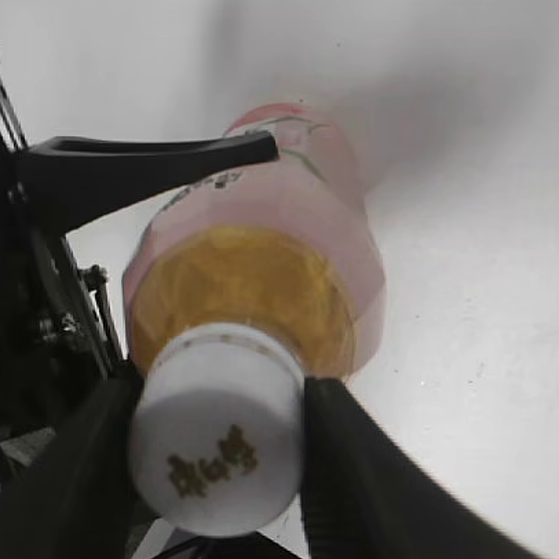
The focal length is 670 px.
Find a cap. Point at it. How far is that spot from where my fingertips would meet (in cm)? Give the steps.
Where the fingertips would meet: at (219, 430), depth ≈ 12.1 cm
Cap: at (218, 428), depth ≈ 10.9 cm
Forward = object depth - fingertip depth = 10.9 - 12.1 = -1.2 cm
Right of the fingertips ≈ 0.0 cm
Down from the fingertips ≈ -0.3 cm
Total distance = sqrt(forward^2 + right^2 + down^2) = sqrt((-1.2)^2 + 0.0^2 + (-0.3)^2) = 1.2 cm
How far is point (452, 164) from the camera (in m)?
0.303
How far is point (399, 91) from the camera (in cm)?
30.4
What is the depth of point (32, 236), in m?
0.202
